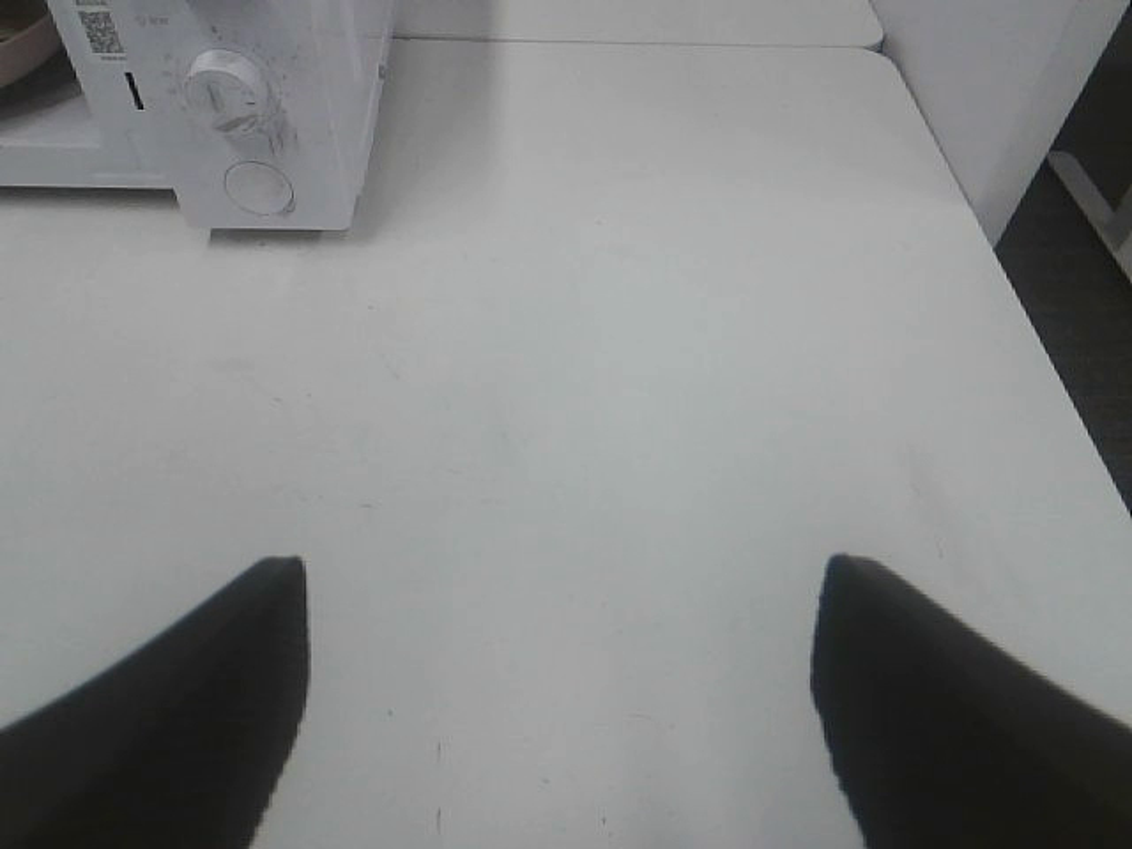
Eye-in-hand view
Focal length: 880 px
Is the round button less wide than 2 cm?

Nope.

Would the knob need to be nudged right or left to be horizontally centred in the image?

Right.

